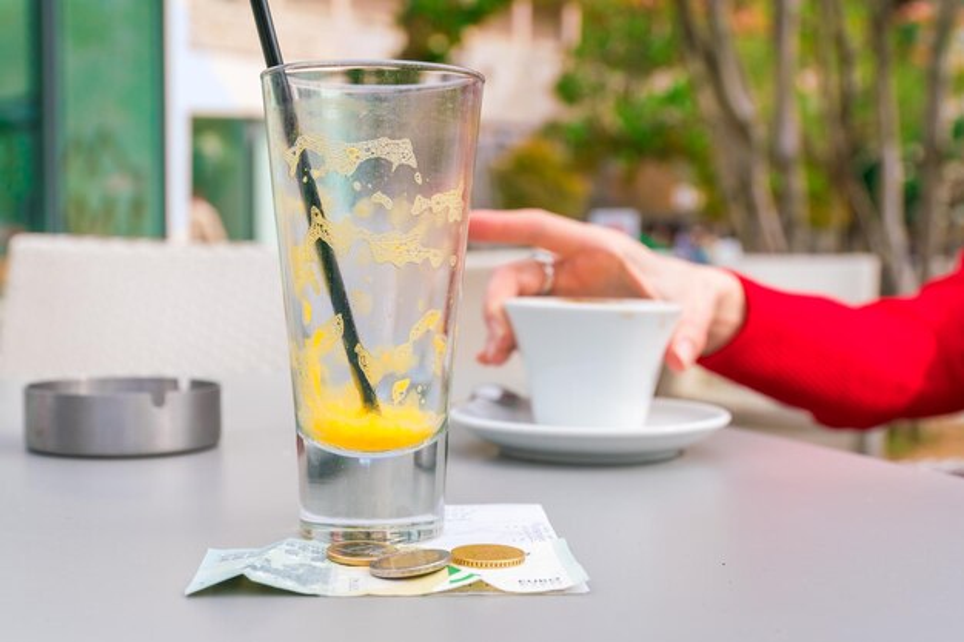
the white saucer at column 592, row 441 distance from viewpoint:
818 mm.
closer to camera (the tall drinking glass at column 373, row 284 vs the white coffee cup at column 592, row 357):
The tall drinking glass.
the white saucer at column 592, row 441 maximum length:
124 mm.
closer: the coin at column 410, row 564 or the stainless steel ashtray at column 122, row 416:
The coin.
